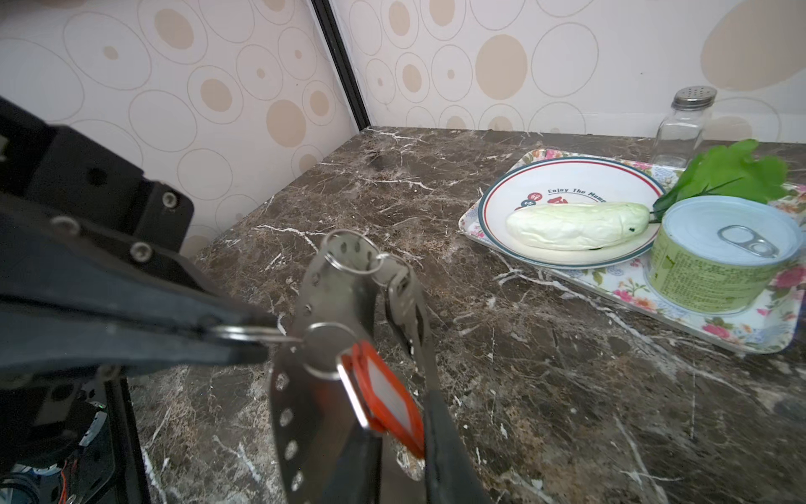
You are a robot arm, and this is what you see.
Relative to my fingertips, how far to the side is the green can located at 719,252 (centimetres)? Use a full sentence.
The lateral move that lines the hand up with the green can located at 719,252 is 23.6 cm to the right.
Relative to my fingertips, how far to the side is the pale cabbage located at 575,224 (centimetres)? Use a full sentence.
The lateral move that lines the hand up with the pale cabbage located at 575,224 is 17.4 cm to the right.
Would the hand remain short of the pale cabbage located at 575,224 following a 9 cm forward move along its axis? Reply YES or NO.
YES
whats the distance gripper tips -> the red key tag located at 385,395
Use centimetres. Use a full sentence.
From the fingertips, the distance to the red key tag located at 385,395 comes to 1.7 cm.
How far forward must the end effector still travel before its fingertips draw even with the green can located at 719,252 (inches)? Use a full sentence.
The forward offset of the green can located at 719,252 from the gripper's fingertips along the gripper's pointing direction is 5.0 in.
